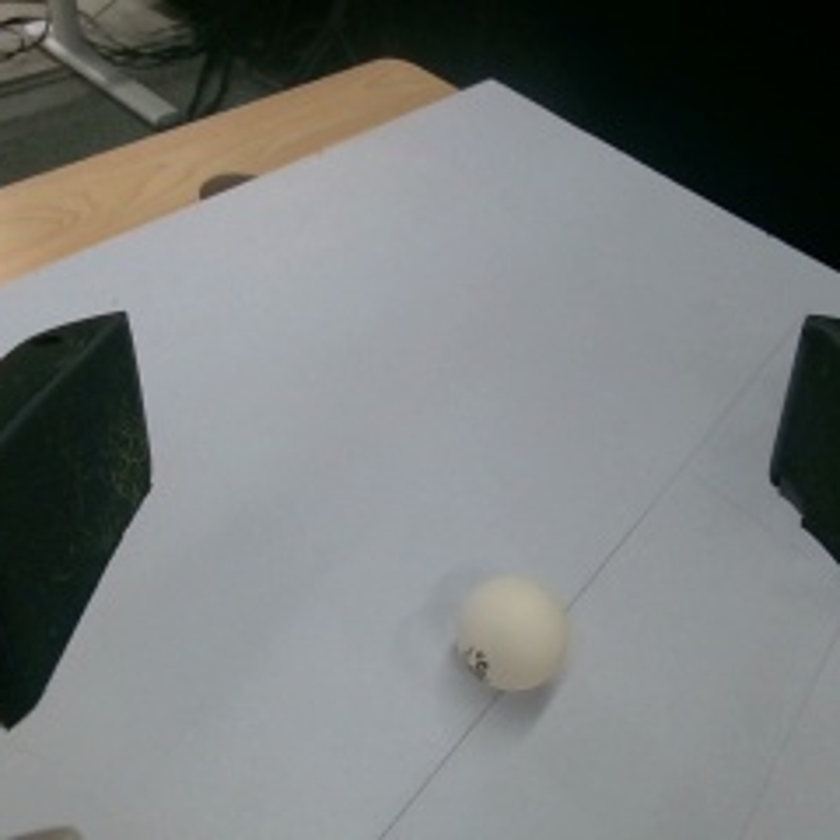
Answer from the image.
I need the width of the ball seen at (512, 631). No need to be exact. -> 0.04 m
